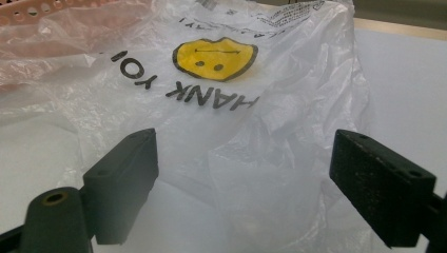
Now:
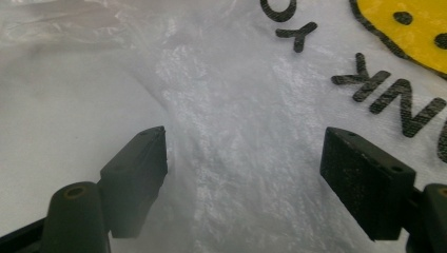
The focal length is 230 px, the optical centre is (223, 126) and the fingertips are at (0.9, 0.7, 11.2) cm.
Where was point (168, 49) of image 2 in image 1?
[70, 100]
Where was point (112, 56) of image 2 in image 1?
[37, 119]
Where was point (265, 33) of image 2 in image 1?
[127, 85]
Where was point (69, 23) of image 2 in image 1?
[6, 109]
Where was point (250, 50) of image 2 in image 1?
[120, 93]
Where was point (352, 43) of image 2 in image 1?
[175, 78]
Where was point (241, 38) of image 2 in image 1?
[114, 89]
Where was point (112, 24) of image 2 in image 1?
[35, 102]
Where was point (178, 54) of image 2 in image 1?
[77, 101]
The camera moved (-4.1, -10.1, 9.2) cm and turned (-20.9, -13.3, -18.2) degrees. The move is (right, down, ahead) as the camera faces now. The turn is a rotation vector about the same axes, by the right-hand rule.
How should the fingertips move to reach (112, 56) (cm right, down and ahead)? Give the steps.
Match in image 1: (37, 119)
Lens distortion: small
With the camera's turn undone = (37, 119) rotated by (20.9, 13.3, 18.2) degrees = (120, -12)
Disparity in y = -12 − 56 = -68 px
Pixels from centre = -12 − 126 = -138 px
Depth = (focal length × move down − pixels from centre × move ahead) ÷ disparity = (230 × (-10.1) − (-138) × 9.2) ÷ (-68) = (-2323 − (-1269.6)) ÷ (-68) = -1053.4 ÷ (-68) = 15.5 cm
Right of the camera = (x − centre x) × depth ÷ focal length = (112 − 223) × 15.5 ÷ 230 = -7.5 cm
Down from the camera = (y − centre y) × depth ÷ focal length = (56 − 126) × 15.5 ÷ 230 = -4.7 cm
From the fingertips = (right, down, depth) − fingertips = (-7.5, -4.7, 15.5) − (0.9, 0.7, 11.2) = (-8.4, -5.4, 4.3) cm
Would the fingertips close on that exact spot? no
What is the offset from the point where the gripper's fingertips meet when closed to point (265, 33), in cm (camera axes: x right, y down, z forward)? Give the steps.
Match in image 1: (127, 85)
Lens distortion: small
With the camera's turn undone = (127, 85) rotated by (20.9, 13.3, 18.2) degrees = (207, -29)
Disparity in y = -29 − 33 = -62 px
Pixels from centre = -29 − 126 = -155 px
Depth = (focal length × move down − pixels from centre × move ahead) ÷ disparity = (230 × (-10.1) − (-155) × 9.2) ÷ (-62) = (-2323 − (-1426)) ÷ (-62) = -897 ÷ (-62) = 14.5 cm
Right of the camera = (x − centre x) × depth ÷ focal length = (265 − 223) × 14.5 ÷ 230 = 2.6 cm
Down from the camera = (y − centre y) × depth ÷ focal length = (33 − 126) × 14.5 ÷ 230 = -5.9 cm
From the fingertips = (right, down, depth) − fingertips = (2.6, -5.9, 14.5) − (0.9, 0.7, 11.2) = (1.7, -6.6, 3.3) cm
Would the fingertips close on that exact spot? no
